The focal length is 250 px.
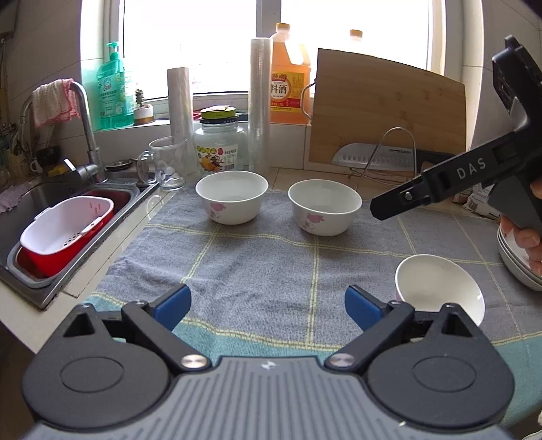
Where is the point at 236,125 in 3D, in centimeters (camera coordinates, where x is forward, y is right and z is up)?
(49.3, -6.4, 21.0)

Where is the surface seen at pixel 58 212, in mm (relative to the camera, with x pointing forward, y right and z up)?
(432, -478, 35)

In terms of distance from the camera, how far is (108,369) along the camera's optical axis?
0.159 feet

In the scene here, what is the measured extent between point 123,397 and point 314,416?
42 millimetres

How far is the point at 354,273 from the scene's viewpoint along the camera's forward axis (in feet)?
0.992

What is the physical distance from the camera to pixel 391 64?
0.404 m

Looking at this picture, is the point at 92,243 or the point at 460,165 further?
the point at 92,243

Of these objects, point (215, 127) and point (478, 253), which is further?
point (215, 127)

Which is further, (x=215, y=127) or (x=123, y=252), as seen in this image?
(x=215, y=127)

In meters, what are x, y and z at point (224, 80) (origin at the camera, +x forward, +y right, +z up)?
(0.636, -0.125, 0.423)

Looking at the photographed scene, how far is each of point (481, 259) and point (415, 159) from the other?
0.230 meters

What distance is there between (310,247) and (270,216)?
0.088m

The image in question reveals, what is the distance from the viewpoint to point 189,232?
371 millimetres

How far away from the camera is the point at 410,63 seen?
52.8cm

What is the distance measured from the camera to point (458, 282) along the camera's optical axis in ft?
0.760

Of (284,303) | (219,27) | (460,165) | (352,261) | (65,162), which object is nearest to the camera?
(460,165)

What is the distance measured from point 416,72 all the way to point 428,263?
0.420 m

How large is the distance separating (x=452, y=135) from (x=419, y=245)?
0.281m

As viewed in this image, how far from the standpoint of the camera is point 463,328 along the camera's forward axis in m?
0.065

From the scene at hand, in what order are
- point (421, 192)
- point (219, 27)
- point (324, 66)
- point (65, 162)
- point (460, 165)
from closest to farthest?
point (460, 165) → point (421, 192) → point (324, 66) → point (65, 162) → point (219, 27)

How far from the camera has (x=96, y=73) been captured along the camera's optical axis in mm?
544

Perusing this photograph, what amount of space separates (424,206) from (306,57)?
0.417 meters

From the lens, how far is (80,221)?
1.500 feet
